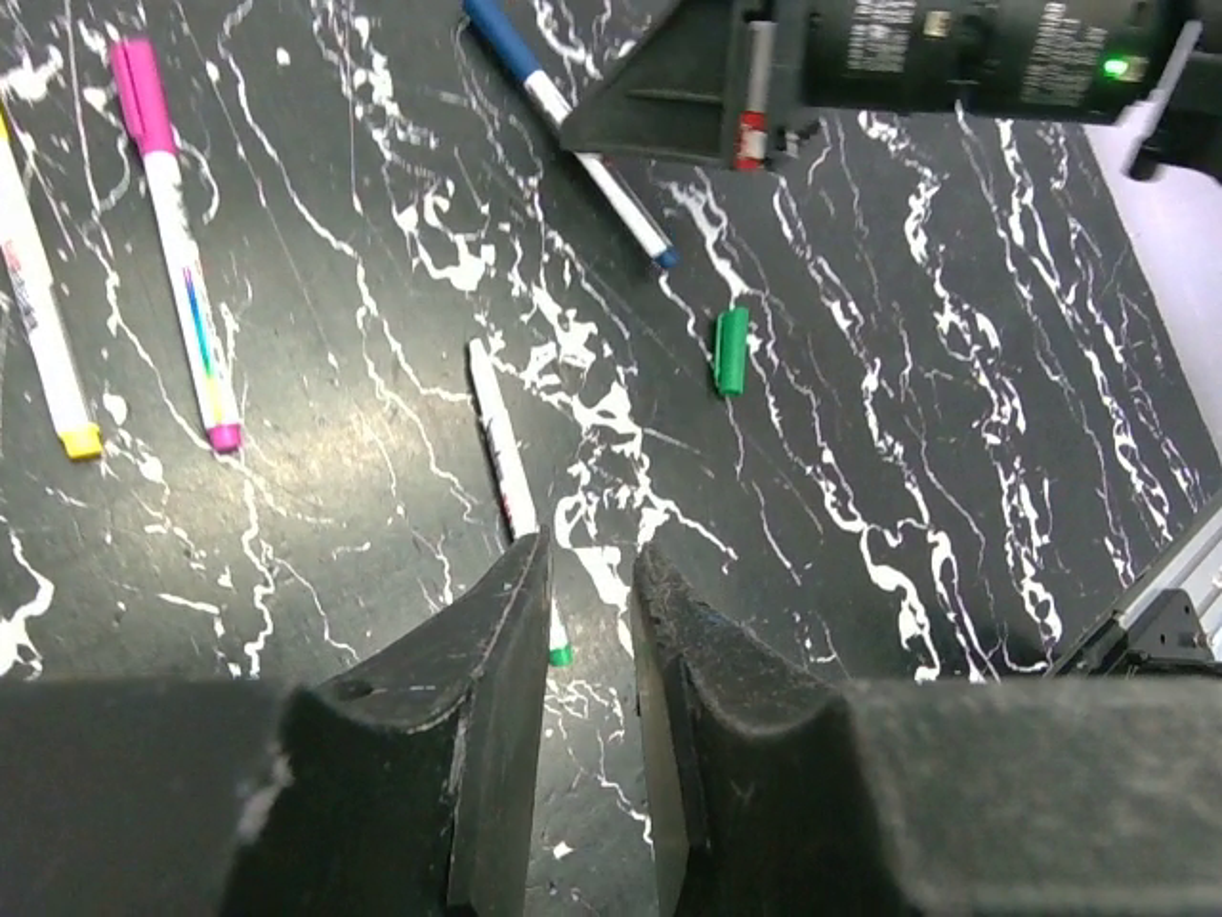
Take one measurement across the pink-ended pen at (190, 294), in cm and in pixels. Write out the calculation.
Physical span: about 14.0 cm
Endpoints: (128, 40), (228, 450)
Apparent span = sqrt((228 - 128)^2 + (450 - 40)^2) = 422 px
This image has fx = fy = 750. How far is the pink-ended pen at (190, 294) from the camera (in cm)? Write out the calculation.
Distance from the camera = focal length * physical span / apparent span = 750 * 14.0 / 422 = 24.9 cm
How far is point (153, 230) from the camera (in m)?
0.248
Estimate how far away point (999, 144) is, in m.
0.502
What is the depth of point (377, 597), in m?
0.262
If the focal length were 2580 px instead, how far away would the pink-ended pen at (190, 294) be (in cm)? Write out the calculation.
Distance from the camera = focal length * physical span / apparent span = 2580 * 14.0 / 422 = 85.6 cm
